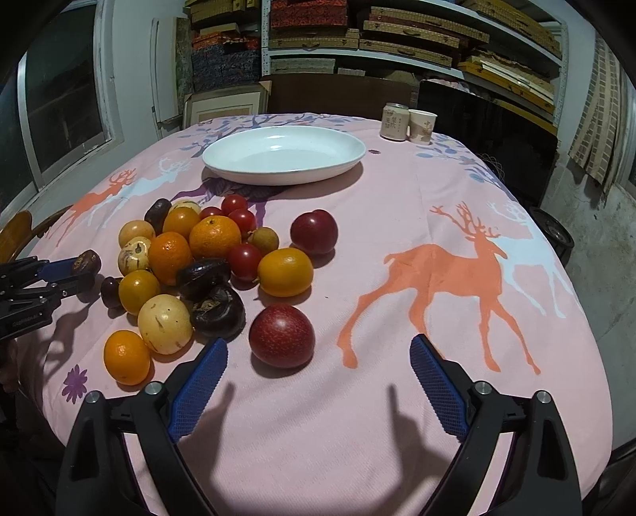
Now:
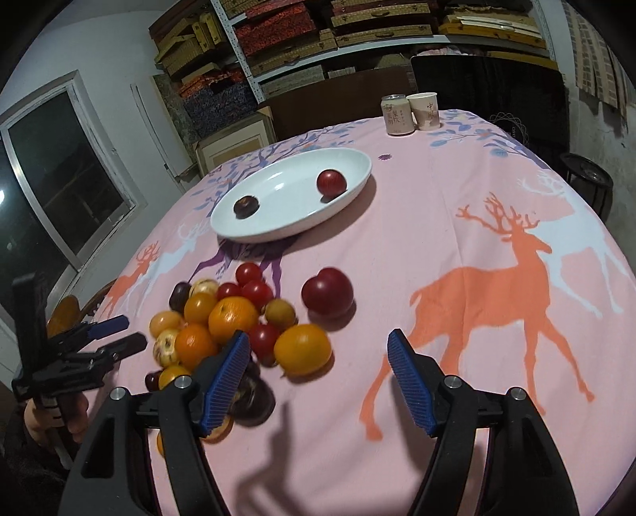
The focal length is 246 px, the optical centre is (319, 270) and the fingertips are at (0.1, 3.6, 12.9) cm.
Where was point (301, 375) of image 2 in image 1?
[279, 296]
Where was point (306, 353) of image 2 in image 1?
[292, 271]
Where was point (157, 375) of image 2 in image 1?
[117, 280]
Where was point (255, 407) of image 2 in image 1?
[229, 319]
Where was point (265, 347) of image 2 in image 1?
[248, 264]
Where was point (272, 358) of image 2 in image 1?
[253, 276]
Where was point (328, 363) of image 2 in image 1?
[305, 292]
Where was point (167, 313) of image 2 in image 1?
[142, 223]
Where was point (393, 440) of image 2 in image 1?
[368, 369]
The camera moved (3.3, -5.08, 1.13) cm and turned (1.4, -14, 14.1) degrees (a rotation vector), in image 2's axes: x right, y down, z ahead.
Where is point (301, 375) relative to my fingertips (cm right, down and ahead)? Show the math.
Match in image 1: (279, 296)
Lens distortion: too large to triangulate
Depth ≈ 16.4 cm
Right of the camera ≈ -1.3 cm
Down from the camera ≈ 7.5 cm
From the fingertips = (right, down, depth) − fingertips = (-1.3, 7.5, 16.4) − (0.1, 3.6, 12.9) = (-1.4, 3.9, 3.5) cm
Between the fingers? no
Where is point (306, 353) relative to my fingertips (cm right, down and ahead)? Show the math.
Match in image 1: (292, 271)
Lens distortion: small
Corrected for the turn = (292, 271) rotated by (-1.4, 14, -14.1) degrees = (354, 276)
Parallax in y = 276 − 353 = -77 px
Pixels from centre = 276 − 270 = 6 px
Depth = (focal length × move down − pixels from centre × move ahead) ÷ parallax = (246 × (-5.08) − 6 × 1.13) ÷ (-77) = (-1249.68 − 6.78) ÷ (-77) = -1256.46 ÷ (-77) = 16.3 cm
Right of the camera ≈ -0.9 cm
Down from the camera ≈ 5.7 cm
From the fingertips = (right, down, depth) − fingertips = (-0.9, 5.7, 16.3) − (0.1, 3.6, 12.9) = (-1.0, 2.1, 3.4) cm
Between the fingers? no
